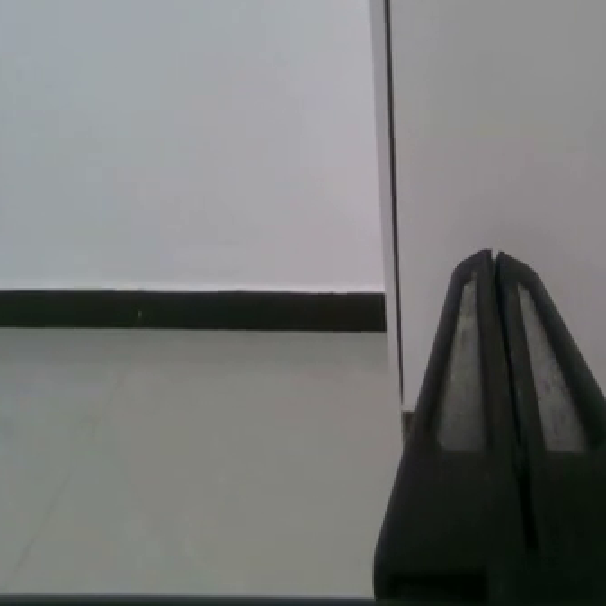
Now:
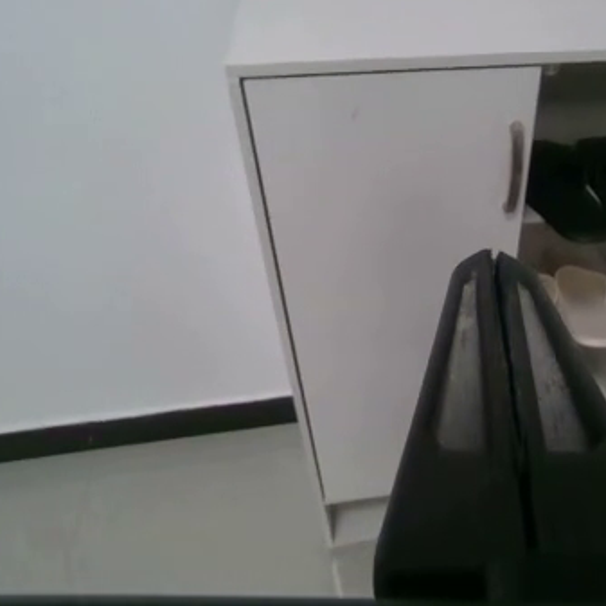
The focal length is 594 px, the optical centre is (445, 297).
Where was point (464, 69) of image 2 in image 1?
out of view
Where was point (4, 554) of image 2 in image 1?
[21, 425]
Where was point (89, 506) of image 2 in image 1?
[123, 388]
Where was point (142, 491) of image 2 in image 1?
[186, 381]
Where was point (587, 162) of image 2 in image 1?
out of view
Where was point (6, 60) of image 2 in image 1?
out of view
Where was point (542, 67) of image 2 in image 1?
out of view
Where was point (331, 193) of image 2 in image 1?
out of view
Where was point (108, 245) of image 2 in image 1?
[174, 35]
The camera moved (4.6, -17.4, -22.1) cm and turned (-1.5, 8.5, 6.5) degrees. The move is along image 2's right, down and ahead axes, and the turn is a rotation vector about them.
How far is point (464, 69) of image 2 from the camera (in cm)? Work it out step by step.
In image 1: out of view, so can't triangulate
Estimated depth ~ 44.2 cm
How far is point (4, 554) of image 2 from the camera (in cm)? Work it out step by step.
In image 1: (21, 425)
Lens distortion: small
Without the rotation = (21, 425) rotated by (1.5, -8.5, -6.5) degrees = (-105, 482)
Shift in x = -105 - 4 = -109 px
Pixels from centre = -105 - 445 = -550 px
Depth = (focal length * move right - pixels from centre * move ahead) / shift = (594 * 4.6 - (-550) * (-22.1)) / (-109) = (2732.4 - 12155) / (-109) = -9422.6 / (-109) = 86.4 cm
